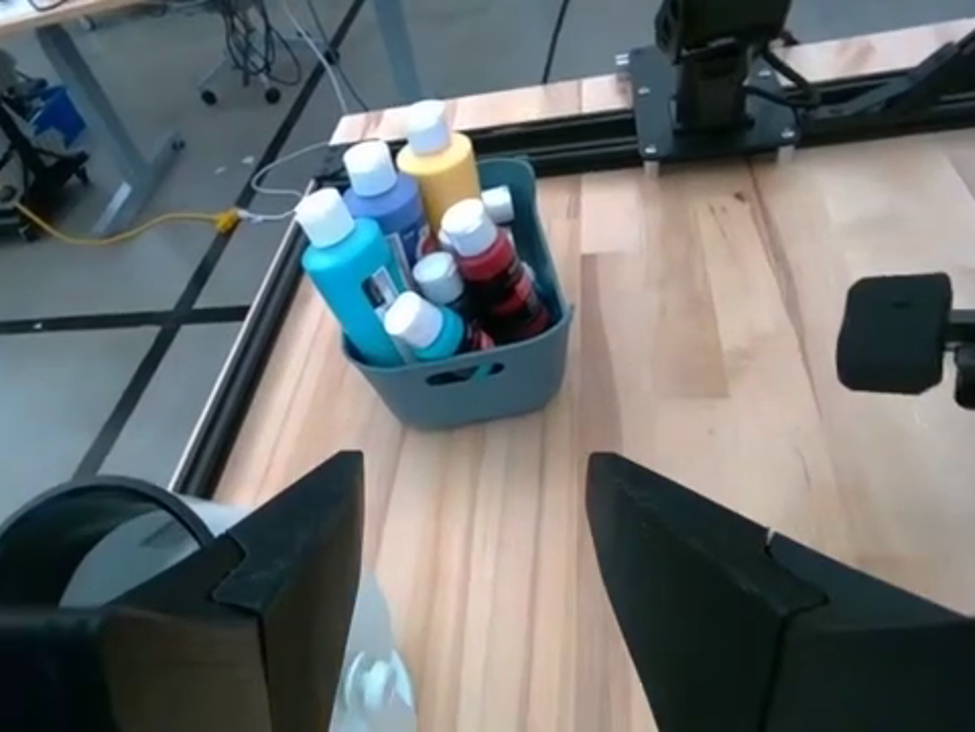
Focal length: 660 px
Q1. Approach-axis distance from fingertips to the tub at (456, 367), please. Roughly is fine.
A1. 27 centimeters

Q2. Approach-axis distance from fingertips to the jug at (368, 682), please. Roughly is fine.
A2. 9 centimeters

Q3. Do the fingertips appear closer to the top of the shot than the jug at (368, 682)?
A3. Yes

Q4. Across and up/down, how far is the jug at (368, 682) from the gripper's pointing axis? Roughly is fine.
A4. Left by 3 centimeters, down by 13 centimeters

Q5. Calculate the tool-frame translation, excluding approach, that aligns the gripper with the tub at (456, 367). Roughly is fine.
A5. Right by 1 centimeter, then down by 7 centimeters

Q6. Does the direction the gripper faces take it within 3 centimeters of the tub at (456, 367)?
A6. No

